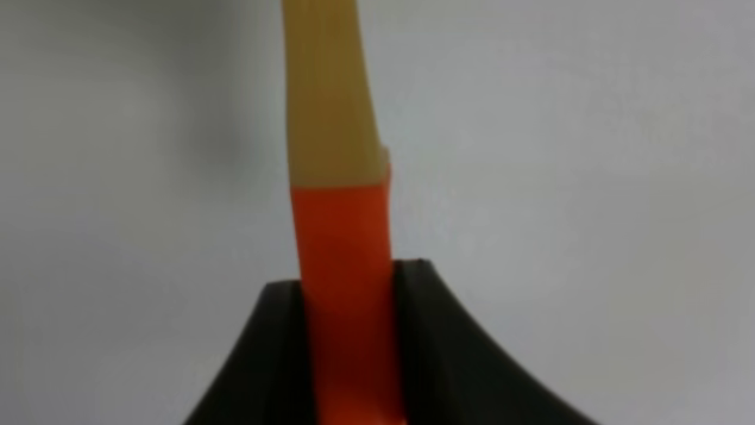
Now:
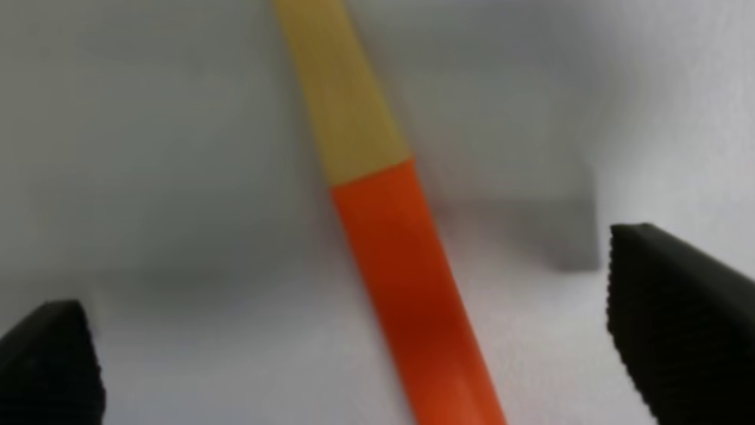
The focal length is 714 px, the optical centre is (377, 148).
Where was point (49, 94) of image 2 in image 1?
out of view
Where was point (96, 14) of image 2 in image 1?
out of view
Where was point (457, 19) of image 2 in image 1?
out of view
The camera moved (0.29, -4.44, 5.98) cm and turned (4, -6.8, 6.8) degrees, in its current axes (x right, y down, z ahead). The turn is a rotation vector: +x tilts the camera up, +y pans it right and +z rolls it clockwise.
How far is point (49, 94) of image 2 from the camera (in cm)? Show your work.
Same point in image 1: out of view, so can't triangulate
Estimated depth: about 12.5 cm
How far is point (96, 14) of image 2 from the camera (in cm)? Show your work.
Same point in image 1: out of view, so can't triangulate
Estimated depth: about 12.2 cm
